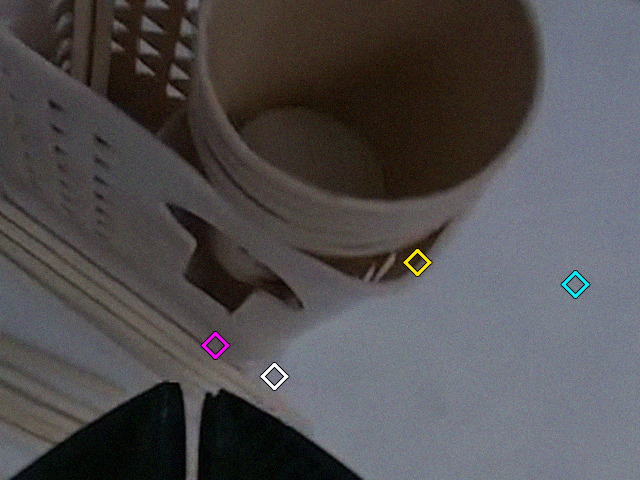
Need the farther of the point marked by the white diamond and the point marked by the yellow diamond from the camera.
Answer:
the point marked by the white diamond
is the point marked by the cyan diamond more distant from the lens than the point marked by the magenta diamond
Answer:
yes
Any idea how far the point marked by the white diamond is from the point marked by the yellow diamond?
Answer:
approx. 6.0 inches
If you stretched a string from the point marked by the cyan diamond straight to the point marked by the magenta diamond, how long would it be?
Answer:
approx. 6.7 inches
